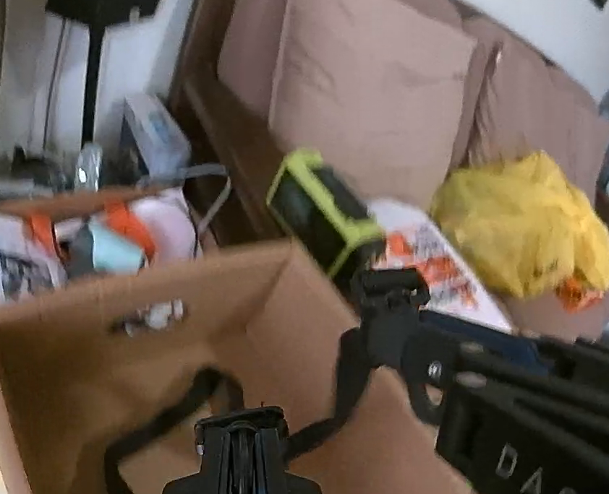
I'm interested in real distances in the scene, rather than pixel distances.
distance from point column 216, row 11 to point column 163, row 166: 347 millimeters
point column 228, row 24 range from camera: 829 millimeters
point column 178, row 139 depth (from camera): 789 millimeters
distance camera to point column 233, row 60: 814 millimeters
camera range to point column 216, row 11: 802 millimeters
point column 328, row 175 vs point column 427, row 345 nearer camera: point column 427, row 345
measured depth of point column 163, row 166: 759 millimeters
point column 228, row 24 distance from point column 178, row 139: 275 millimeters
